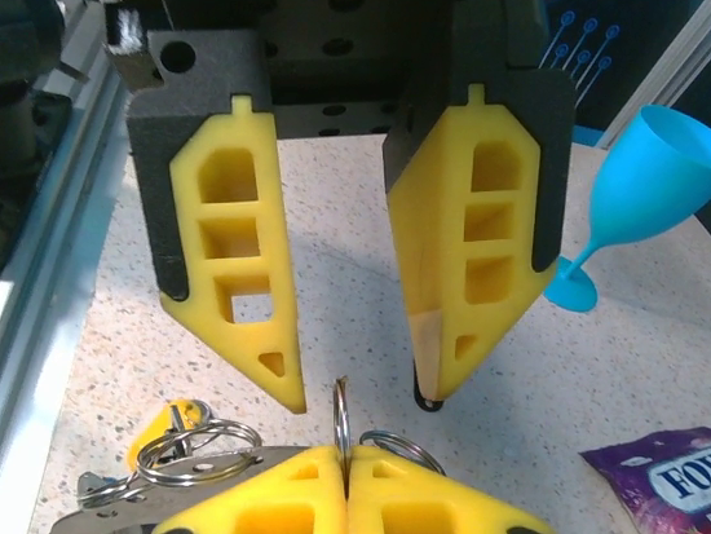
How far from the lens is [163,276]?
95 millimetres

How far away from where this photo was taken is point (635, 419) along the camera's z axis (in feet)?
1.315

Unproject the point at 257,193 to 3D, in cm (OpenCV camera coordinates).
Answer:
(-2.0, -1.5, 10.4)

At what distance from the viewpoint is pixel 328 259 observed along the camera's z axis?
41.7 centimetres

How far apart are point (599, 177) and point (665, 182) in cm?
5.8

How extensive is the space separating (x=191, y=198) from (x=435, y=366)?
62 millimetres

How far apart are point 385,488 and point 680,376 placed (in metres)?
0.482

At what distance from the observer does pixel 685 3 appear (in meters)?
0.691

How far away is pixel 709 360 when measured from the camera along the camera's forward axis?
19.07 inches

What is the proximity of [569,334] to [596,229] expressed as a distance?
9.3cm

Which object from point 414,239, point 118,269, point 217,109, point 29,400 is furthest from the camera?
point 118,269

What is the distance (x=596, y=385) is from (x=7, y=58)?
1.540 feet

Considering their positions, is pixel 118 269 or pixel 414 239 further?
pixel 118 269

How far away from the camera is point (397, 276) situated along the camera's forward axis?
1.407ft

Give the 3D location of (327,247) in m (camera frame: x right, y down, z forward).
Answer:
(-0.024, -0.016, 0.426)

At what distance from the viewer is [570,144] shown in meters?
0.104

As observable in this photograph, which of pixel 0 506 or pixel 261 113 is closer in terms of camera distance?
pixel 261 113

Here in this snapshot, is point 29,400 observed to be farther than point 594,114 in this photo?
No

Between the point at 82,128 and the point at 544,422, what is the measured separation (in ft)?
1.473

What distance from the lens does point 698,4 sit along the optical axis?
694 mm

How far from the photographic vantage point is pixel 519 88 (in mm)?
101

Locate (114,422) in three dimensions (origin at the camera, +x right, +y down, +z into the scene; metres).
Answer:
(-0.134, 0.086, 0.274)

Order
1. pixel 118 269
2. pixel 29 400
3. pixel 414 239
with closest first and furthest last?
pixel 414 239 → pixel 29 400 → pixel 118 269
